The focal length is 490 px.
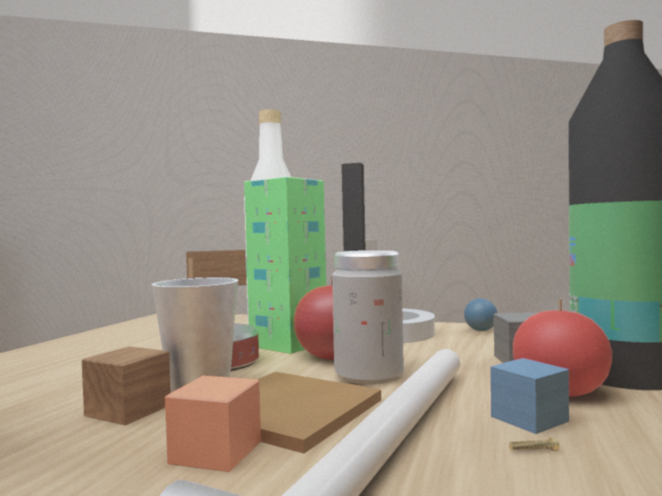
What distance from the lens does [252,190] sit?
0.57 metres

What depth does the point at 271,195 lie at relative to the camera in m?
0.55

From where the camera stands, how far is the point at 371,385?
0.43 meters

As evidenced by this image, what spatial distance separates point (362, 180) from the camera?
85.23 inches

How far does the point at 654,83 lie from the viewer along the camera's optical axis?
1.321 ft

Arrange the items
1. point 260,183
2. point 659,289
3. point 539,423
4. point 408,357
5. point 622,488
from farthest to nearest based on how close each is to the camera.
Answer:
point 260,183, point 408,357, point 659,289, point 539,423, point 622,488

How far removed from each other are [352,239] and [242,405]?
1.88m

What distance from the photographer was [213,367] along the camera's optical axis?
405 millimetres

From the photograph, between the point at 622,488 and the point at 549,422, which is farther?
the point at 549,422

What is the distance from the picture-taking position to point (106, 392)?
14.18 inches

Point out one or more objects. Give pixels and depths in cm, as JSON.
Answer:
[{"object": "cube", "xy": [125, 383], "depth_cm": 35.3}, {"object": "ball", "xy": [480, 314], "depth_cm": 62.5}, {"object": "block", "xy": [213, 422], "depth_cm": 28.2}]

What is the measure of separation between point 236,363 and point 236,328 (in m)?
0.05

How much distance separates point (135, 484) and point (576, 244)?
39.1 centimetres

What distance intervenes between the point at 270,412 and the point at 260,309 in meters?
0.23

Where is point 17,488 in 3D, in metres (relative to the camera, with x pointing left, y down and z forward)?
(0.172, 0.132, 0.270)

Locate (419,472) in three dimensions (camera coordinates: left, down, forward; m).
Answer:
(-0.050, 0.127, 0.276)

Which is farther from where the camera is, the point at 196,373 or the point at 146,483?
the point at 196,373

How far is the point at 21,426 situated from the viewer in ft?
1.17
